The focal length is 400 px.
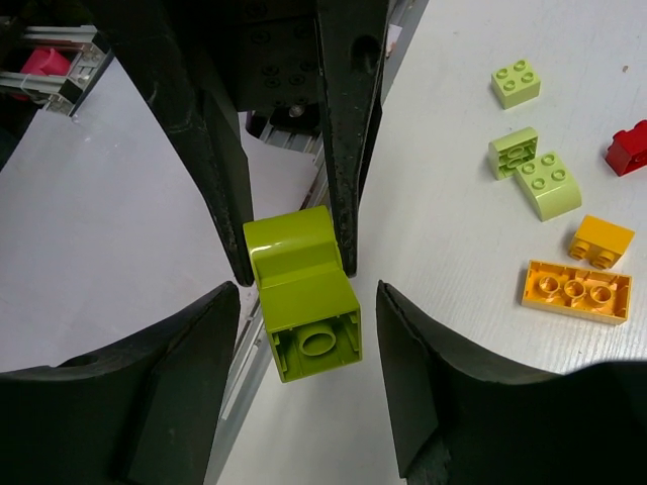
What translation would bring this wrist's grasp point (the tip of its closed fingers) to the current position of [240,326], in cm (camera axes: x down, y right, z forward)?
(6.1, -7.7, 24.3)

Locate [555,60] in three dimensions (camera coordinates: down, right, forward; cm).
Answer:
(-17.9, 22.0, 37.1)

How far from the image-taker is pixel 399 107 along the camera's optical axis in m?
0.42

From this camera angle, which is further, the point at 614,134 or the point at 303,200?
the point at 303,200

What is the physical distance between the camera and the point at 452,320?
0.32 meters

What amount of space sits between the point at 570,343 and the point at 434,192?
0.17 metres

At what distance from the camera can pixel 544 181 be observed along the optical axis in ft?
1.03

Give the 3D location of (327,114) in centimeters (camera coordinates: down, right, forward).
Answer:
(-4.1, 0.1, 12.3)

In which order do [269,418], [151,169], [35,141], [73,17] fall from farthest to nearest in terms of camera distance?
[73,17], [35,141], [151,169], [269,418]

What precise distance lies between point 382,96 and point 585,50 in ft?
0.64

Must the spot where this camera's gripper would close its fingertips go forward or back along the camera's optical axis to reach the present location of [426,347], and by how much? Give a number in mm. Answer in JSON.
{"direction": "back", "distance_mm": 62}

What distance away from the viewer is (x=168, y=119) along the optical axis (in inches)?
4.73

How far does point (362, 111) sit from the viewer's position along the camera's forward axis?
120mm

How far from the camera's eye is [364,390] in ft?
1.09

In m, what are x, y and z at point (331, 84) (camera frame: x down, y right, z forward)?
(-0.048, 0.002, 0.115)

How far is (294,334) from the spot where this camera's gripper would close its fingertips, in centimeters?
1.7

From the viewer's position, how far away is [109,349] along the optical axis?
86mm

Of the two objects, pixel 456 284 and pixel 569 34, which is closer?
pixel 456 284

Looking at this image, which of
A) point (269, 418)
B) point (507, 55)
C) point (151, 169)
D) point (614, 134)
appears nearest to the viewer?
point (614, 134)

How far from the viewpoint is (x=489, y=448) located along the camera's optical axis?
0.187ft

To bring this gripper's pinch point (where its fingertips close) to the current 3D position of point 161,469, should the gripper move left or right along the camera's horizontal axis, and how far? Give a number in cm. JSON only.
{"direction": "left", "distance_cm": 2.7}

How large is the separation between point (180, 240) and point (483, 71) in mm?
379

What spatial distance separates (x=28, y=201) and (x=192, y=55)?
2.212 feet

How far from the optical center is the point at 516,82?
356mm

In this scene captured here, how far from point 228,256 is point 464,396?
108 mm

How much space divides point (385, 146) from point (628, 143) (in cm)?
20.4

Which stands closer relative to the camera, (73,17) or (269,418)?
(269,418)
